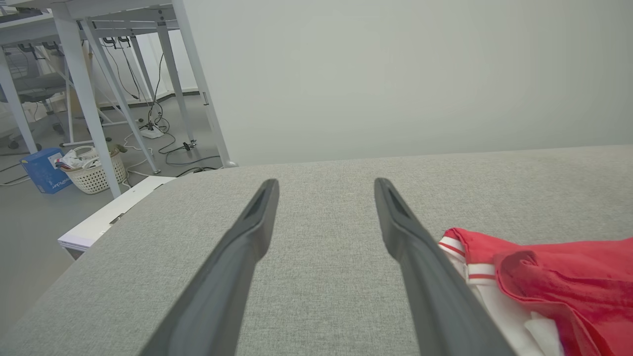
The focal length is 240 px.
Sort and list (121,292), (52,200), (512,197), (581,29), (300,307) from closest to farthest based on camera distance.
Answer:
(300,307), (121,292), (512,197), (581,29), (52,200)

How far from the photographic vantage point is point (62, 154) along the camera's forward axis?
1239mm

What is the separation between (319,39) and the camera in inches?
21.70

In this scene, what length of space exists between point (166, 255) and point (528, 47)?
783mm

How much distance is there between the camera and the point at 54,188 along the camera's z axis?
1236 mm

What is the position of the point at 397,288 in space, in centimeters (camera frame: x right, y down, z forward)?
(7.4, 10.8, 21.8)

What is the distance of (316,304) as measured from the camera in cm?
21.3

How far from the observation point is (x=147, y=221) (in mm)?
354

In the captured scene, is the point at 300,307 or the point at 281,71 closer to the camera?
the point at 300,307

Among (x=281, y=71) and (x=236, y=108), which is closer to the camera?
(x=281, y=71)

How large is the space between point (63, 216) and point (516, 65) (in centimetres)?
177.0

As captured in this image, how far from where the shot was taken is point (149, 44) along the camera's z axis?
2.442 metres

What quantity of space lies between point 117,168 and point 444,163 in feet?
4.777

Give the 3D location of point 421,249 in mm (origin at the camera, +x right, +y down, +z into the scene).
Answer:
(31, 24, 70)

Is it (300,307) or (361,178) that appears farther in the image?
(361,178)

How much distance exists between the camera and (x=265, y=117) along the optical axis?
668 mm

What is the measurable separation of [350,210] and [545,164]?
1.097 ft

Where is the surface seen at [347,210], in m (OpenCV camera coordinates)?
(0.040, 0.054, 0.312)

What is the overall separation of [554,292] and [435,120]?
532 millimetres

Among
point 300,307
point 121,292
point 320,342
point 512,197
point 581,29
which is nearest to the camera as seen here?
point 320,342

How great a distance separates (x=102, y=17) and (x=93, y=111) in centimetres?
50.0

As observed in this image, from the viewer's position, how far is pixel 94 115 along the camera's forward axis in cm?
85.8

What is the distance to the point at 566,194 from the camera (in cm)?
29.8
